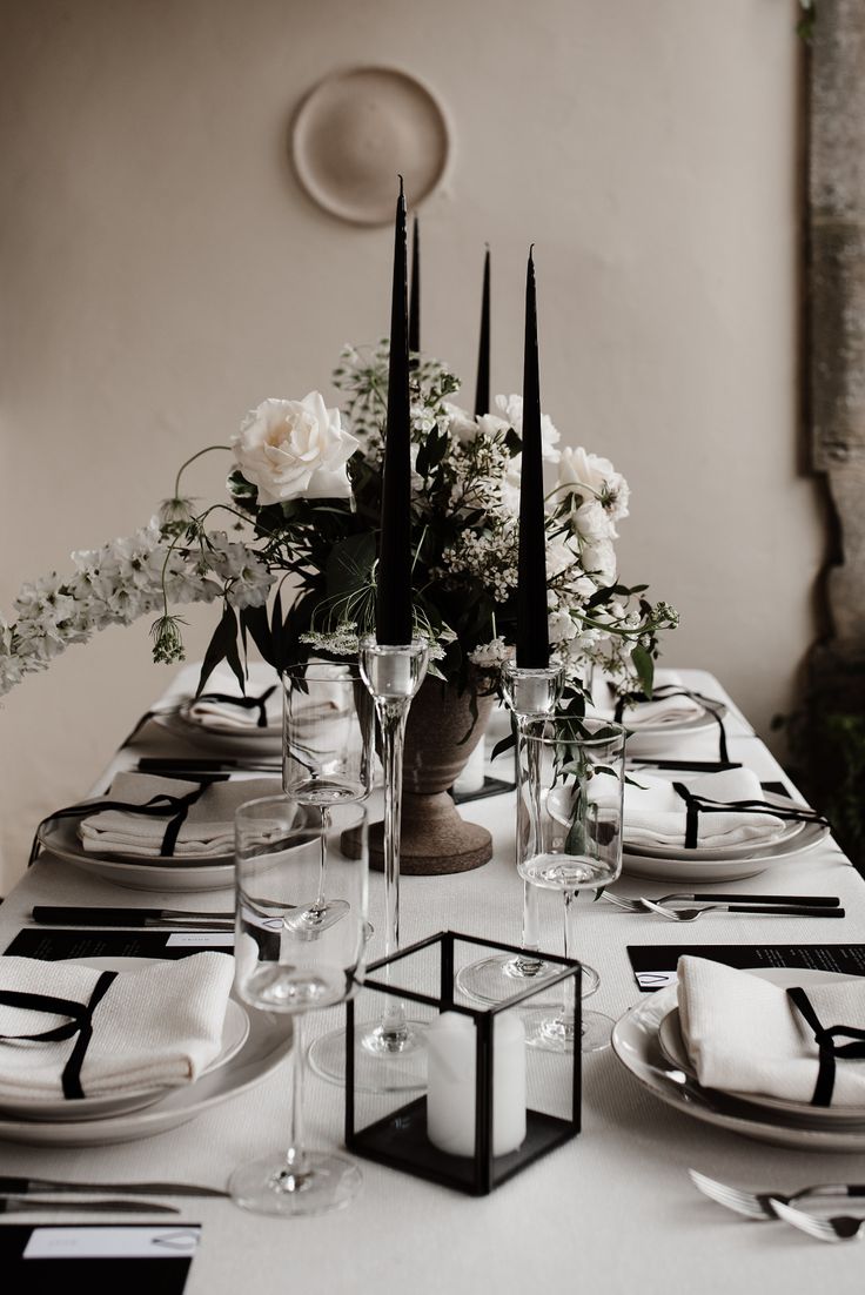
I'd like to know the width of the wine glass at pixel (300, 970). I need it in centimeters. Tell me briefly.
My estimate is 6.8 cm.
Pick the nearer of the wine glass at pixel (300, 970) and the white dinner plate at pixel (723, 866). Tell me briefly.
It's the wine glass.
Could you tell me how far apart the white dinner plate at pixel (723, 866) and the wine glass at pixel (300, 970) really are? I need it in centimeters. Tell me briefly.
roughly 59.0 cm
